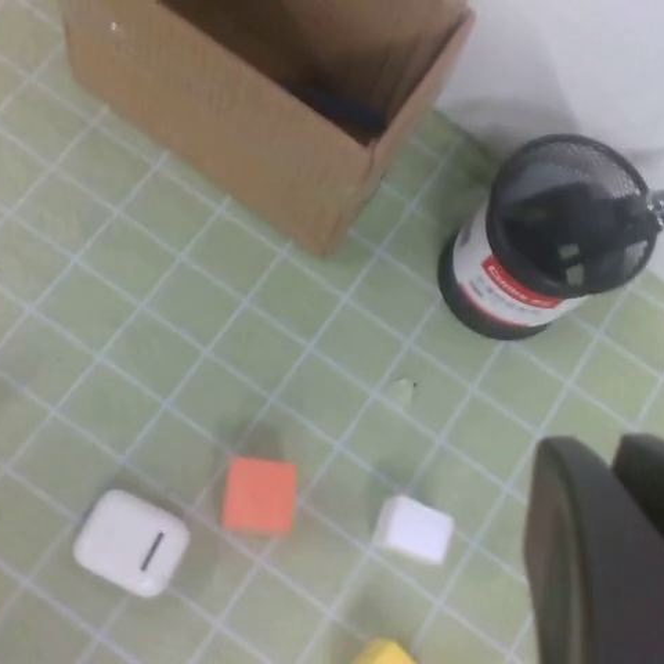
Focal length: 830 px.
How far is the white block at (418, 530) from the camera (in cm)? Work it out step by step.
Physical size ≈ 4.2 cm
Opposite edges: (379, 516), (450, 542)
Size in pixels = √((450 − 379)² + (542 − 516)²) = 76 px
Depth = focal length × physical size / size in pixels = 830 × 4.2 / 76 = 45.9 cm
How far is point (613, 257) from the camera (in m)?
0.454
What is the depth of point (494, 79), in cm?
50.7
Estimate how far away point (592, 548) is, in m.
0.088
